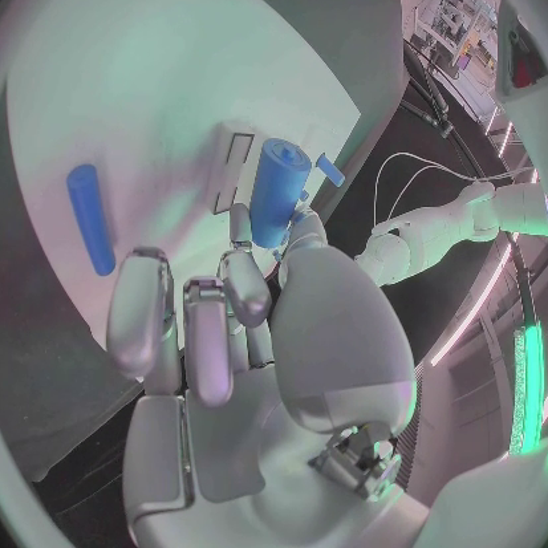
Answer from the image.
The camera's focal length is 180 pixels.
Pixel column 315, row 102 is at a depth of 0.143 m.
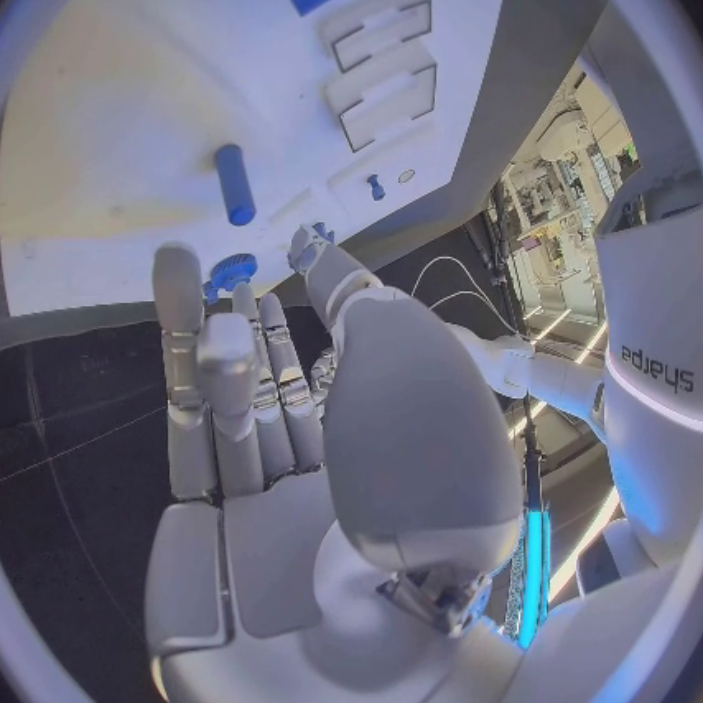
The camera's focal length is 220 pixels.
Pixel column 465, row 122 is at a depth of 0.166 m.
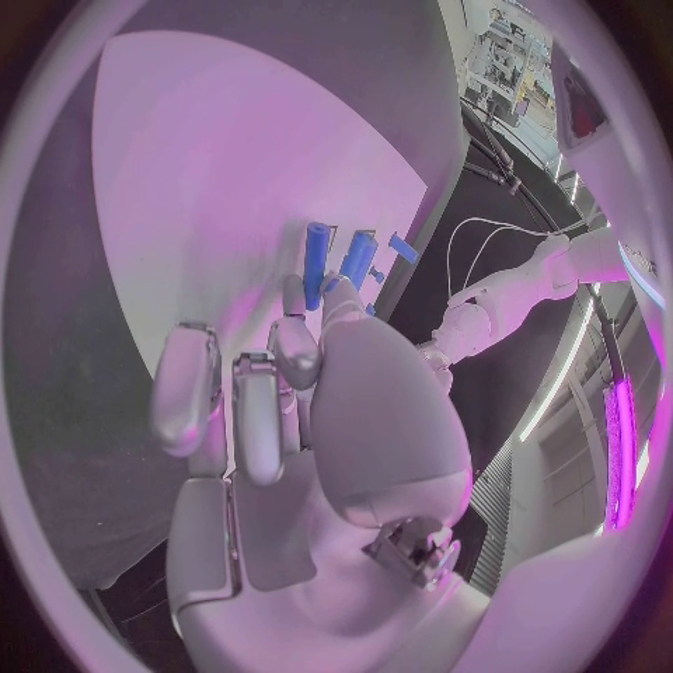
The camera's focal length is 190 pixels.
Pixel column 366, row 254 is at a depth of 0.151 m.
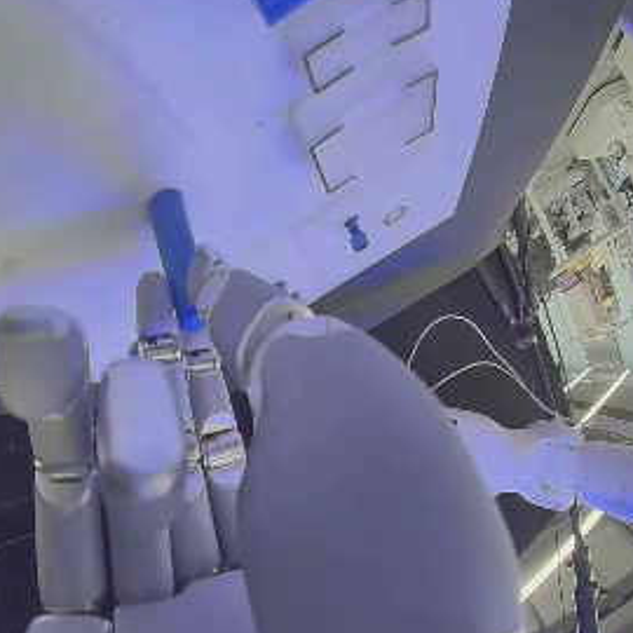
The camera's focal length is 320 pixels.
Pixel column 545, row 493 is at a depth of 0.413 m.
